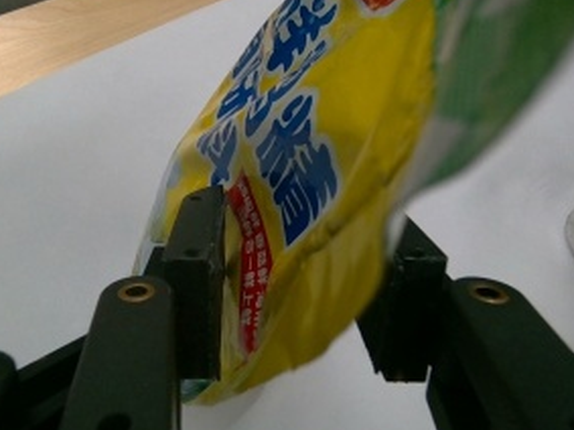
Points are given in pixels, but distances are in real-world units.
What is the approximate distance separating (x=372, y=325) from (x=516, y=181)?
10.75 inches

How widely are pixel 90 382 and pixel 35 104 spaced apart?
0.24m

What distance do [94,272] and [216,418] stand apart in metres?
0.09

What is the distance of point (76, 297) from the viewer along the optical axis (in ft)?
0.62

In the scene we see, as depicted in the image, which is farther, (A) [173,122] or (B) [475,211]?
(B) [475,211]

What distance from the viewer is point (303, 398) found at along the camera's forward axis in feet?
0.65

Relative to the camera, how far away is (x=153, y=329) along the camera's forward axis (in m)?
0.06

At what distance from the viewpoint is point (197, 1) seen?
13.73 inches

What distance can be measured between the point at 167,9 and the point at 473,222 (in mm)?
271

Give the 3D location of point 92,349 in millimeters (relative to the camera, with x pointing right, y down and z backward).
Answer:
(-27, 19, -58)

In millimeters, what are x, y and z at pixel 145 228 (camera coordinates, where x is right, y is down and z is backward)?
(-72, 7, -218)

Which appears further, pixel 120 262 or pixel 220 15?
pixel 220 15

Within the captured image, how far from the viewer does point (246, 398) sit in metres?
0.19

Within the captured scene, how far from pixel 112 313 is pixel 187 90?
23.6 centimetres

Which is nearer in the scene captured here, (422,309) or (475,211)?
(422,309)

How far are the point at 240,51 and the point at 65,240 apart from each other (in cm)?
18.5

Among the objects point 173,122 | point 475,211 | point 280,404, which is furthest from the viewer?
point 475,211

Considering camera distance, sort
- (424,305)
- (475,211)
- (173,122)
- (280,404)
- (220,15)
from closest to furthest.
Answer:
(424,305)
(280,404)
(173,122)
(475,211)
(220,15)

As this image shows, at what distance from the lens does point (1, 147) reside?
8.60 inches

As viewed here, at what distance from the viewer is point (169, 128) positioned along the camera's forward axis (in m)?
0.26

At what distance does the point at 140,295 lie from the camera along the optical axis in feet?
0.24

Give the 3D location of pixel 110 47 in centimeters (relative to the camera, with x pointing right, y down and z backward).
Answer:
(-11.7, -11.1, -28.1)

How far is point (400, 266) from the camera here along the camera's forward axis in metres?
0.08
